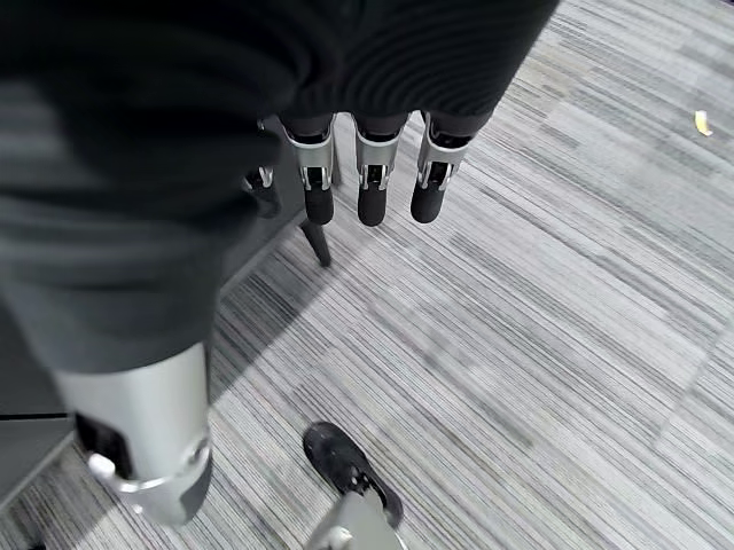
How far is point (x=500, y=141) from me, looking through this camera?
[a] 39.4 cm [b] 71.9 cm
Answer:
[b] 71.9 cm
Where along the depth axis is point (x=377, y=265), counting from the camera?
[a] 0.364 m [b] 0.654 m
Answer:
[b] 0.654 m
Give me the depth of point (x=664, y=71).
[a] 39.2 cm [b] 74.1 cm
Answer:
[b] 74.1 cm
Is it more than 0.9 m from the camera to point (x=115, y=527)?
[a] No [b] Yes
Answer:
[a] No
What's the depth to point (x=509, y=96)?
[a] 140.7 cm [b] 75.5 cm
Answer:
[b] 75.5 cm
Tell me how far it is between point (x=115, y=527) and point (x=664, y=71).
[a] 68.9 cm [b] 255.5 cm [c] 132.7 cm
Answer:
[c] 132.7 cm
